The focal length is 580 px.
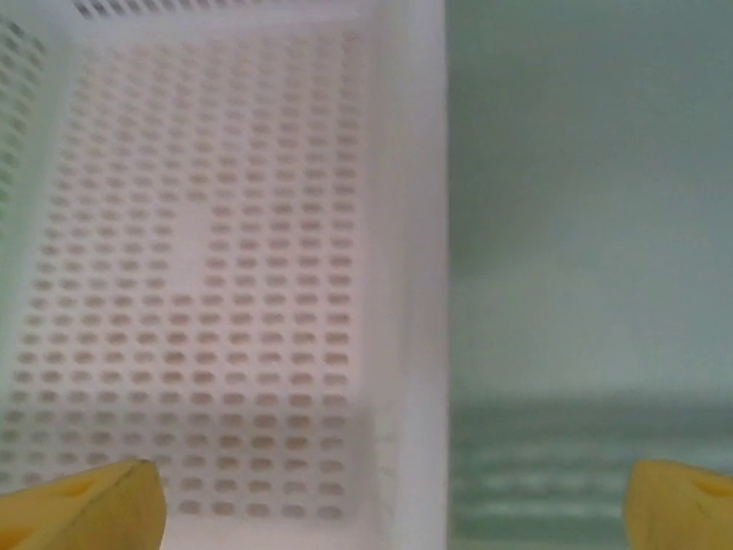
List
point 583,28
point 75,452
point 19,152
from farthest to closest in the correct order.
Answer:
point 19,152 → point 583,28 → point 75,452

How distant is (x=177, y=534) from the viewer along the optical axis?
0.26 meters

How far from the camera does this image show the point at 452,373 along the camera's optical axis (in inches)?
10.23

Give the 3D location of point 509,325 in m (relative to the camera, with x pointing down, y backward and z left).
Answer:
(0.023, -0.261, -0.066)

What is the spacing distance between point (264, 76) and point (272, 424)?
18.9 centimetres

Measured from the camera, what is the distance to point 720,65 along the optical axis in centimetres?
28.6

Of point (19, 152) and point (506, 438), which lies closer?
point (506, 438)

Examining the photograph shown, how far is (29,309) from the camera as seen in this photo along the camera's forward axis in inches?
11.81

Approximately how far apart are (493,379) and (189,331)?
14.8 centimetres

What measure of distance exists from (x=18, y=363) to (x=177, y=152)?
13.5cm

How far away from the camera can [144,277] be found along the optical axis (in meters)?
0.30

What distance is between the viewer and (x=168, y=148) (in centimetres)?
32.1

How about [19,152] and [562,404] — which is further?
[19,152]

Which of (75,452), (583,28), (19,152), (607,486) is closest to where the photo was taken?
(607,486)

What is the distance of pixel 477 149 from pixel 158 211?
17.1cm

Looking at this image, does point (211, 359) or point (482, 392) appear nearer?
point (482, 392)

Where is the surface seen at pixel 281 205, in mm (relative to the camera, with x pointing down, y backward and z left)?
(-36, -300, 44)

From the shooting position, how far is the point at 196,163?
1.037ft

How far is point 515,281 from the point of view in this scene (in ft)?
0.88

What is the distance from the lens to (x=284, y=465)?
0.26m

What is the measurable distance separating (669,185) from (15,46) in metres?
0.35

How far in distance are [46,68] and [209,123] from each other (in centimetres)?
10.1

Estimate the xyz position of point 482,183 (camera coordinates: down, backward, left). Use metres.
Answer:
(-0.045, -0.284, -0.058)
